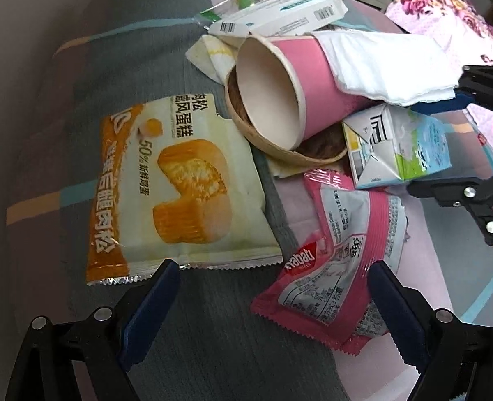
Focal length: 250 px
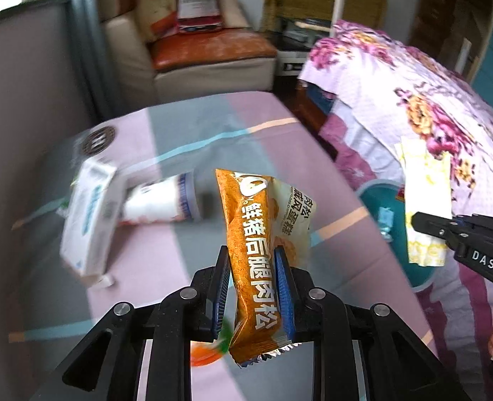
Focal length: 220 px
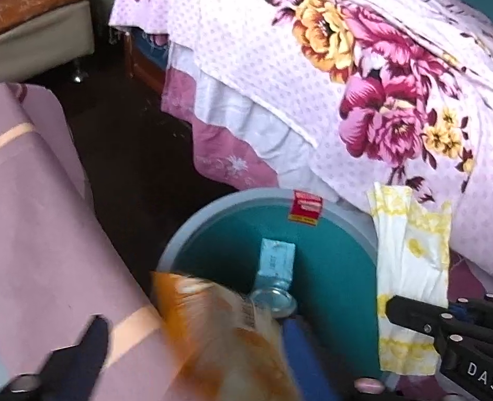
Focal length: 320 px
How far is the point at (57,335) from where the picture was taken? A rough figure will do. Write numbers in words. six inches
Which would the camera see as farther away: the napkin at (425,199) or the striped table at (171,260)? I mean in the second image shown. the striped table
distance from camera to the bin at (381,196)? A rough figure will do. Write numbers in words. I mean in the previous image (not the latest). sixteen inches
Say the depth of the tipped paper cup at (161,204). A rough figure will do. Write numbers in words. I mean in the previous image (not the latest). eight inches
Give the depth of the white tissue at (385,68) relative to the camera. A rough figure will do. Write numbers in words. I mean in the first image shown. five inches
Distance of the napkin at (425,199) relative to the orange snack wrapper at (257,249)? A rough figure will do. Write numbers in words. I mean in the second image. seven inches
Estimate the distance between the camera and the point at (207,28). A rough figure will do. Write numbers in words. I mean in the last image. seventeen inches
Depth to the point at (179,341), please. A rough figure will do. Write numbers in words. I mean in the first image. six inches
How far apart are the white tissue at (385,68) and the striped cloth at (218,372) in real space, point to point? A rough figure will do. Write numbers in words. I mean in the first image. nine inches
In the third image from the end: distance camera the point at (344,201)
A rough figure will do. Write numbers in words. six inches
